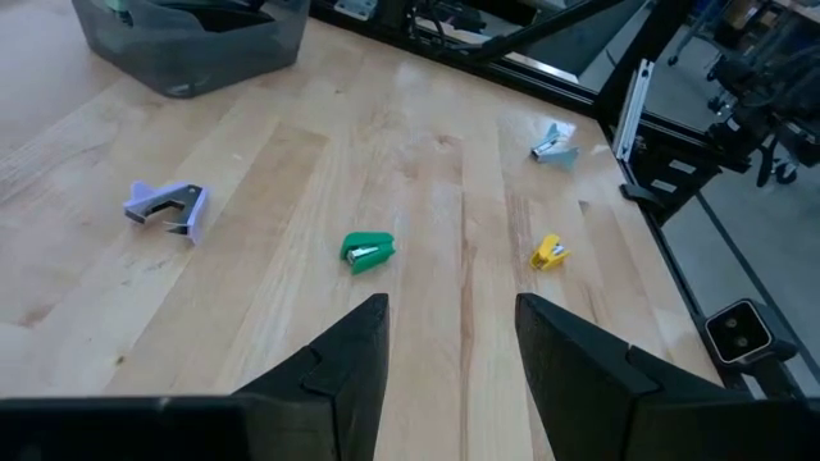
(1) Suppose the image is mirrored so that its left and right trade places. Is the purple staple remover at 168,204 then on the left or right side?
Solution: right
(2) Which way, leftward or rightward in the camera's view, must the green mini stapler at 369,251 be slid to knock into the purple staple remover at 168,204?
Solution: leftward
